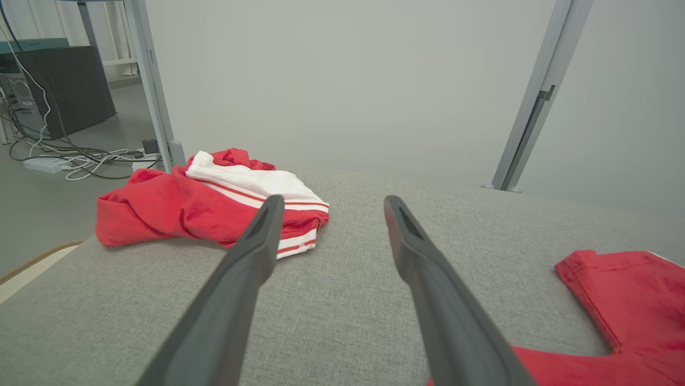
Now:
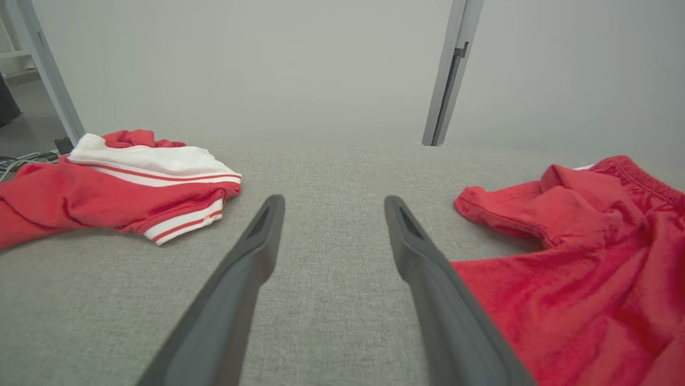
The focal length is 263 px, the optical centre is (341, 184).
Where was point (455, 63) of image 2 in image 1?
[537, 106]
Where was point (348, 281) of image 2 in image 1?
hidden
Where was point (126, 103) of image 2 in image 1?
[212, 117]
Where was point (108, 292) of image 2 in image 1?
hidden
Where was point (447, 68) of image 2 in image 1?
[527, 111]
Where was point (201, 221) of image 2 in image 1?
[297, 247]
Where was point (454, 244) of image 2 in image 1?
[556, 312]
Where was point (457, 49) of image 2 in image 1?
[541, 92]
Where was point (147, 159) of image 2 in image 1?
[250, 181]
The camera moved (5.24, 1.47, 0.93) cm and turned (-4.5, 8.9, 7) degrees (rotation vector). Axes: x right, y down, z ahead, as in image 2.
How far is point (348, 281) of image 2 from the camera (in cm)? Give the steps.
Match in image 1: hidden, so can't triangulate
Depth by eye ≈ 19.9 cm
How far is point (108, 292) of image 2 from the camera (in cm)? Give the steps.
Match in image 1: hidden, so can't triangulate
Depth by eye ≈ 18.8 cm
